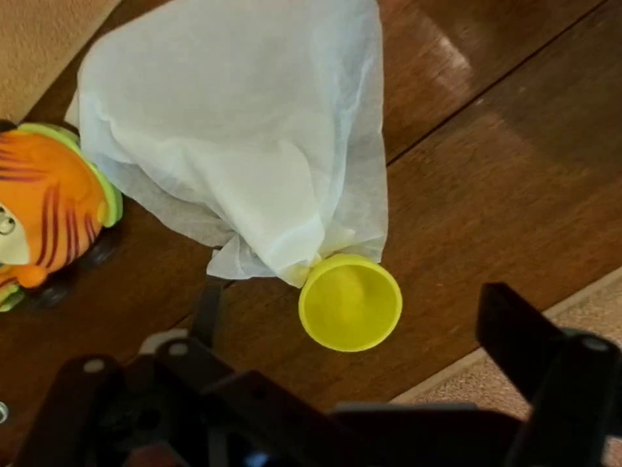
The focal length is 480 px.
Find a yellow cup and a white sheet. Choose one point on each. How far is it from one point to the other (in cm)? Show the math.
Yellow cup: pixel (350, 311), depth ≈ 29.9 cm
White sheet: pixel (234, 117), depth ≈ 27.8 cm
Gap in the image plane ≈ 13.7 cm
Depth gap = 29.9 - 27.8 = 2.1 cm
Straight-line distance = √(gap in the image plane² + depth gap²) = √(13.7² + 2.1²) = 13.9 cm
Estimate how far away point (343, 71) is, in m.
0.26
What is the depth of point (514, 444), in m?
0.08
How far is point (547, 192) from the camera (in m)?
0.29
